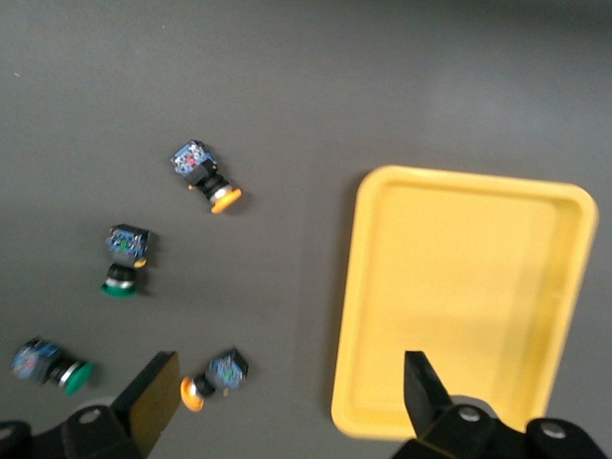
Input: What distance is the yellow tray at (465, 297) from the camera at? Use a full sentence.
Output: Looking through the camera, the yellow tray at (465, 297) is about 46.6 centimeters away.
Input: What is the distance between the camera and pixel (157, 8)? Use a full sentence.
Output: Looking through the camera, pixel (157, 8) is about 39.7 centimeters away.
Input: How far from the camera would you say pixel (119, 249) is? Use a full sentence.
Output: The scene depth at pixel (119, 249) is 42.4 centimeters.
